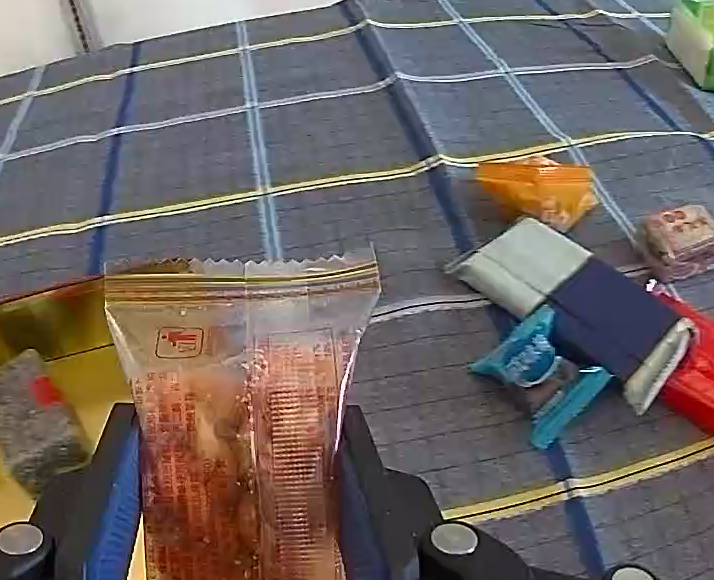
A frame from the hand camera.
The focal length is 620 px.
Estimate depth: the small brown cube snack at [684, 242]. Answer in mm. 290 mm
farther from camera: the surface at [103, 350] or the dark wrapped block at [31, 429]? the surface at [103, 350]
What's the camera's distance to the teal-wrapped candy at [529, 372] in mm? 246 mm
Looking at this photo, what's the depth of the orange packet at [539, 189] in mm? 311 mm
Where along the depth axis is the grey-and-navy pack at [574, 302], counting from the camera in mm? 271 mm
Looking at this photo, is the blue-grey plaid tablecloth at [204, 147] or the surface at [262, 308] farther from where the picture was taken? the blue-grey plaid tablecloth at [204, 147]
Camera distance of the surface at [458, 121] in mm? 407 mm
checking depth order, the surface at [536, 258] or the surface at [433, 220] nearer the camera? the surface at [536, 258]
